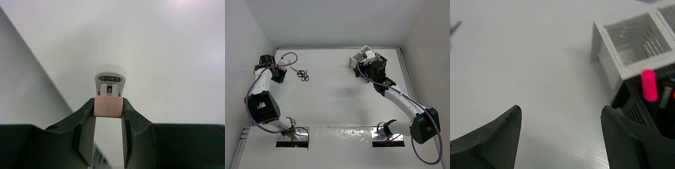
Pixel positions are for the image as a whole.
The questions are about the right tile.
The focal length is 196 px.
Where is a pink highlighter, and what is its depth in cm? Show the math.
Position in the image: (648, 86)
Edges: (647, 70), (653, 117)
Apparent span = √((653 − 647)² + (117 − 70)²) = 47 px
Real span ≈ 6.3 cm
Distance = focal length × real span / apparent span = 196 × 6.3 / 47 = 26.3 cm
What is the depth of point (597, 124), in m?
0.37
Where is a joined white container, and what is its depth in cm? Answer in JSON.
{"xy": [608, 66], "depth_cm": 34.7}
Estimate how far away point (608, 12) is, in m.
0.48
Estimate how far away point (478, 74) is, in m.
0.43
